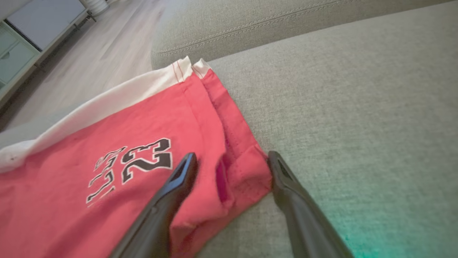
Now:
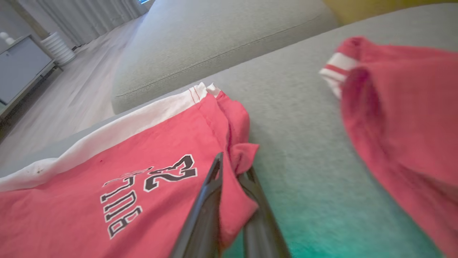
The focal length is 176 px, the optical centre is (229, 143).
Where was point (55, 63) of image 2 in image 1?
[89, 12]
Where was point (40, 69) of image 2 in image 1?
[74, 17]
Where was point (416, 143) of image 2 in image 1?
out of view
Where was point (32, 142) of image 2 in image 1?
[65, 92]
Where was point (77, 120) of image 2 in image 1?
[108, 74]
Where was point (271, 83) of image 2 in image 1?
[424, 61]
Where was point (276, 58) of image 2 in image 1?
[412, 23]
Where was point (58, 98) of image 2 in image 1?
[90, 49]
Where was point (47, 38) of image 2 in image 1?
out of view
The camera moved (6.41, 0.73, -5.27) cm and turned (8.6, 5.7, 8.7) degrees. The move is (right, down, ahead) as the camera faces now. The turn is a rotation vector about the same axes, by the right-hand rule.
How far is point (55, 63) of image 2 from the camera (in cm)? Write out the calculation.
Match in image 1: (89, 12)
Lens distortion: too large to triangulate
Depth ≈ 214.1 cm
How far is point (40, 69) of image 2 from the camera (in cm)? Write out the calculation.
Match in image 1: (74, 17)
Lens distortion: too large to triangulate
Depth ≈ 191.1 cm
